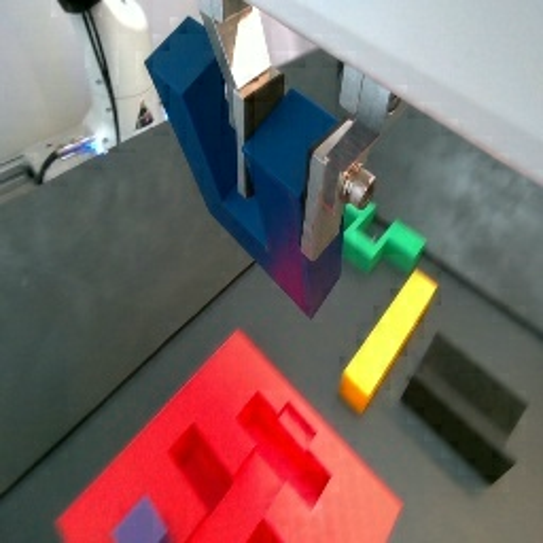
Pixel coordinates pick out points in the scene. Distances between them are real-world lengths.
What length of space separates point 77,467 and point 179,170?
0.313 meters

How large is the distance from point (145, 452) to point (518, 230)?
60.0 centimetres

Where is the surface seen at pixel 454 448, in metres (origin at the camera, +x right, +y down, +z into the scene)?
(0.235, 0.162, 0.407)

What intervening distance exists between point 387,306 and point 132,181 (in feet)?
1.330

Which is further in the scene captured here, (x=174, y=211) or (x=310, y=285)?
(x=174, y=211)

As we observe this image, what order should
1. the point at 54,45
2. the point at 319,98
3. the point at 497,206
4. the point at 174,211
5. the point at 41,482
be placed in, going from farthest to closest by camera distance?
the point at 54,45
the point at 319,98
the point at 497,206
the point at 174,211
the point at 41,482

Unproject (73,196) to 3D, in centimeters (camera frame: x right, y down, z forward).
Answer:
(-23.3, -7.1, 40.1)

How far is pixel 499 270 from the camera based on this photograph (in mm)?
542

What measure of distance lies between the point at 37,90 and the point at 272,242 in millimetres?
829

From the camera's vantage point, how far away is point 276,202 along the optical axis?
142 millimetres

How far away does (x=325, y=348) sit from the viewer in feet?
1.580

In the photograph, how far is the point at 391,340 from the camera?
1.472ft

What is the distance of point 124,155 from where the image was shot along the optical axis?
17.24 inches

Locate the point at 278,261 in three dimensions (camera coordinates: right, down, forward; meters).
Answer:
(0.008, -0.005, 0.190)

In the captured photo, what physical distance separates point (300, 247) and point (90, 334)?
35.3cm

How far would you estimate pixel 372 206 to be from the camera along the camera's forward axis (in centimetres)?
62.2

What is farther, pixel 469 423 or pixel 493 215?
pixel 493 215

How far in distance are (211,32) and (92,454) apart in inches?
15.45

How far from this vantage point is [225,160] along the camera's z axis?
19.5 centimetres

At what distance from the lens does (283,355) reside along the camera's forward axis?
472 millimetres

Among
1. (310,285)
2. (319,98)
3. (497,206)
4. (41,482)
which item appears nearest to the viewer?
(310,285)

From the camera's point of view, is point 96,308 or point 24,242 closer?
point 24,242

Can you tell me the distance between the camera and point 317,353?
0.477m
